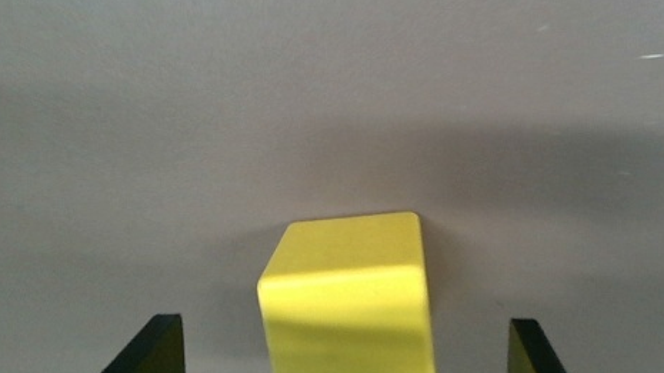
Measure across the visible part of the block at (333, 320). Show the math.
True span: about 4.6 cm
Edge pixels: (265, 327), (429, 311)
Apparent span = sqrt((429 - 265)^2 + (327 - 311)^2) = 165 px
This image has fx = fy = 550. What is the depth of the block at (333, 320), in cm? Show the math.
Depth = focal length * true span / apparent span = 550 * 4.6 / 165 = 15.3 cm
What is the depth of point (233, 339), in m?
0.22
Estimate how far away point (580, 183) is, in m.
0.20
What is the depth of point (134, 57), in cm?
19.7
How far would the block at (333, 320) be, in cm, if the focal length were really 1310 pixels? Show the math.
Depth = focal length * true span / apparent span = 1310 * 4.6 / 165 = 36.5 cm
